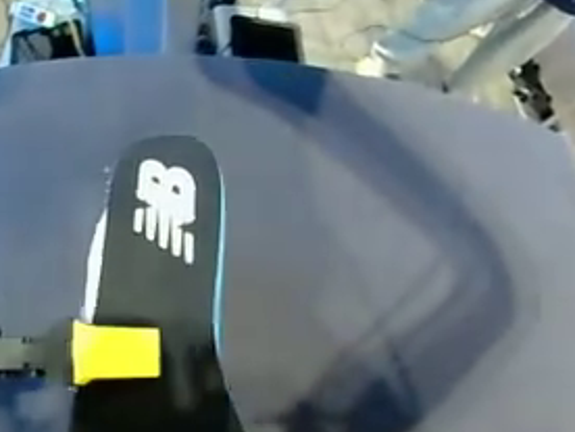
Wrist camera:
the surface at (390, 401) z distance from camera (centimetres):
44.1
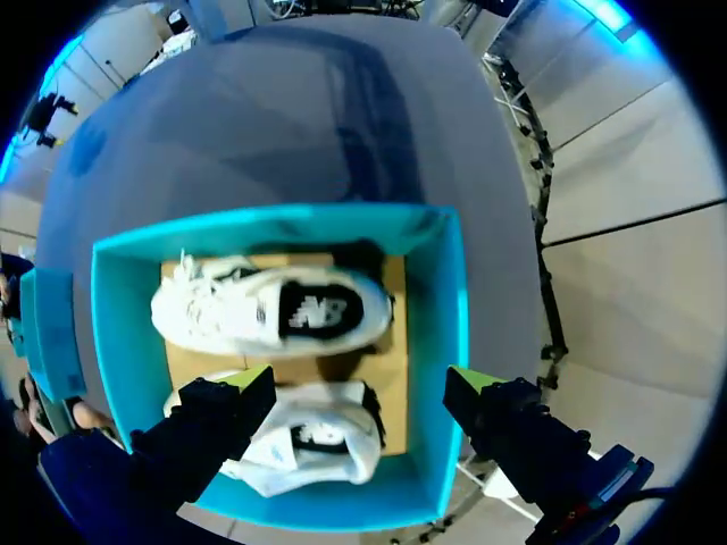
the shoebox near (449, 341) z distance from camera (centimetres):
17.3
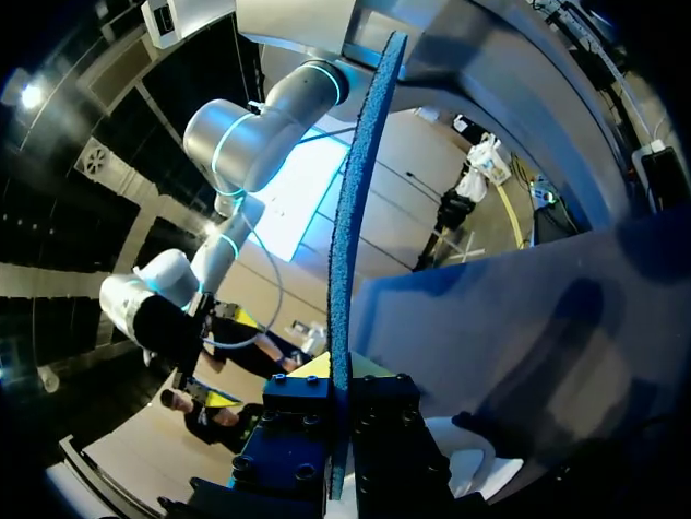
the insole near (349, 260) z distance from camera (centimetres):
6.9
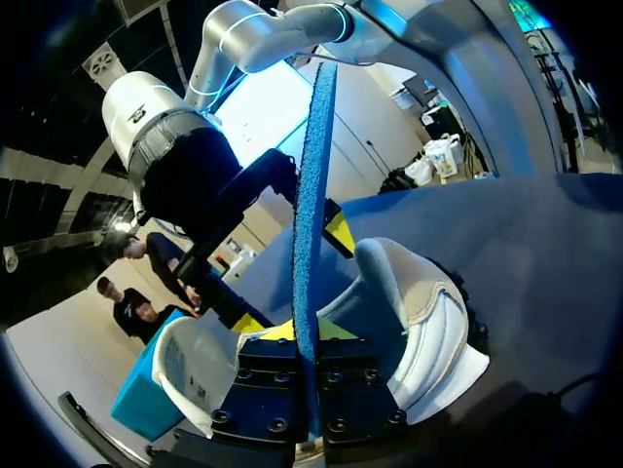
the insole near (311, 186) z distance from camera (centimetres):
6.7
